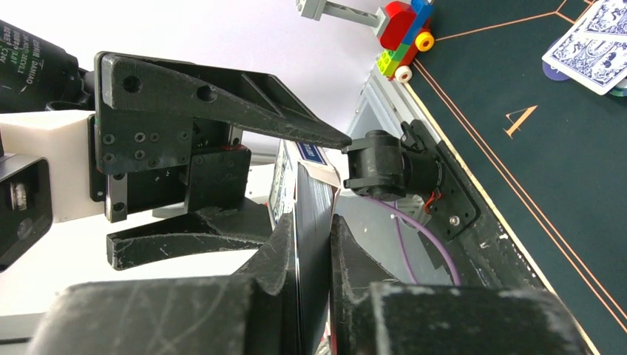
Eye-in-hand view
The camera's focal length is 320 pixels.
Sideways distance, fingertips to the drawn card at [588, 58] (mm)?
right 253

In the left-right direction, how far is the blue-and-white cardboard card box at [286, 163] from the fingers (mm)?
left 18

distance from camera to the drawn card at [588, 58] (mm)? Number only.
295

